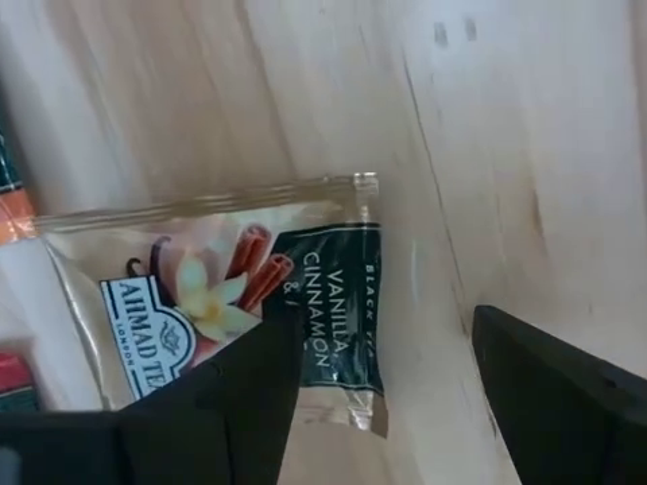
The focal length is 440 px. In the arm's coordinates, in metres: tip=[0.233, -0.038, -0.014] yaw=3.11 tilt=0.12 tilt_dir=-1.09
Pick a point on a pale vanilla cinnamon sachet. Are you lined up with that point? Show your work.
Pale vanilla cinnamon sachet: pixel (237, 309)
Going straight down, the gripper lands at: (388, 314)
Offset right in the picture ≈ -0.037 m
Offset up in the picture ≈ 0.003 m
Picture right, in the arm's axes = (cos(yaw), sin(yaw)) = (cos(3.11), sin(3.11)) = (-1.000, 0.032)
Picture up, in the arm's axes = (-sin(yaw), cos(yaw)) = (-0.032, -1.000)
Move = offset right * picture right + offset up * picture up = -0.037 * (-1.000, 0.032) + 0.003 * (-0.032, -1.000) = (0.037, -0.004) m
Target = tip + move = (0.233, -0.038) + (0.037, -0.004) = (0.270, -0.042) m
Distance to move = sqrt(0.037^2 + (-0.004)^2) = 0.037 m
Lined up (within 0.02 m)? 0.037 >= 0.02, so no
